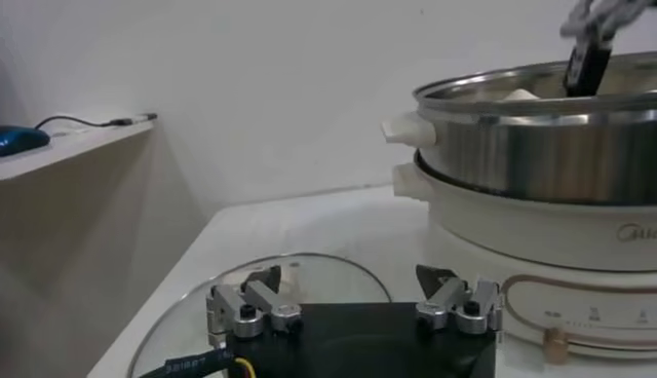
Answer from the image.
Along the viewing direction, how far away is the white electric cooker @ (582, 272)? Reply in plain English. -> 0.25 m.
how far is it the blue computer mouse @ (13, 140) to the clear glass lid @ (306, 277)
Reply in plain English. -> 0.44 m or so.
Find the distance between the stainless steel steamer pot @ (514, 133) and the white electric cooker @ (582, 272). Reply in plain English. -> ~0.12 m
